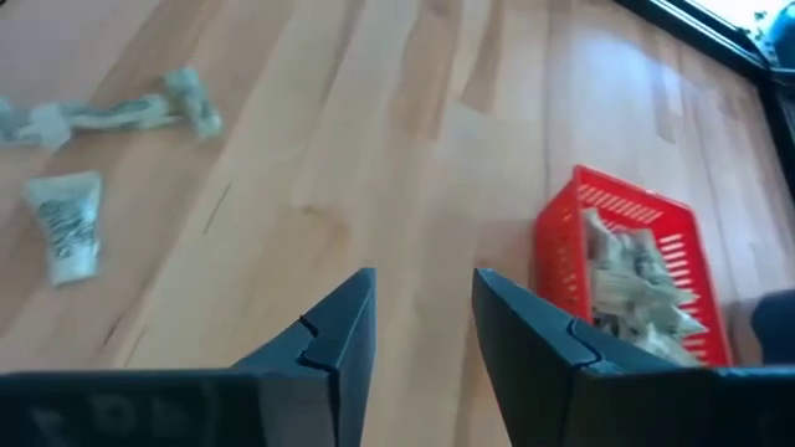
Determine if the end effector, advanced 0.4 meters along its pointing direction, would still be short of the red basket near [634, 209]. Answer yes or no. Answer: no
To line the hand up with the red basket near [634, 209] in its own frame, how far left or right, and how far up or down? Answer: Move 0.164 meters right and 0.040 meters down.
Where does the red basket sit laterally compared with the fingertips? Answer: Best guess: 0.164 meters right.
